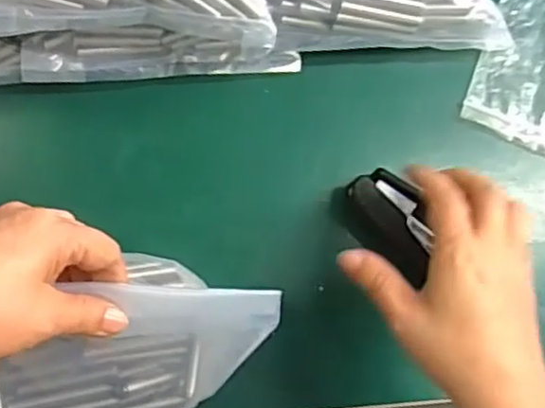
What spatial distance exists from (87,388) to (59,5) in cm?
22.3

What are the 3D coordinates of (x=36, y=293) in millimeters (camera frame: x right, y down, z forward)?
(-98, 37, 266)

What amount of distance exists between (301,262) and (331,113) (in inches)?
4.21

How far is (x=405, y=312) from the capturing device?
1.116 feet

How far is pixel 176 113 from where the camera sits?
474 mm

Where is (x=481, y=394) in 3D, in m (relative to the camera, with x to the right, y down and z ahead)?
(0.095, 0.088, 0.318)

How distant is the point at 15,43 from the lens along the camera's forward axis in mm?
427

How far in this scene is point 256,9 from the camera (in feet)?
1.355

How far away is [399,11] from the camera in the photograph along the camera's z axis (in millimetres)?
444

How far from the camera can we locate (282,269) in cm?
45.9

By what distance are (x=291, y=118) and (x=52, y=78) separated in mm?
168

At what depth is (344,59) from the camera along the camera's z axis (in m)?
0.474

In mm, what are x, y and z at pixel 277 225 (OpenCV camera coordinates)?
(2, 15, 464)

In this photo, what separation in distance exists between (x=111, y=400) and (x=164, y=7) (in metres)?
0.232

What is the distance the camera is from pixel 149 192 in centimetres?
47.3

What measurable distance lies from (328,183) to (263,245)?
6.3 centimetres

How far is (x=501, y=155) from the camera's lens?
1.600 feet

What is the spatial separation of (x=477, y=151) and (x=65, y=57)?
29.4cm
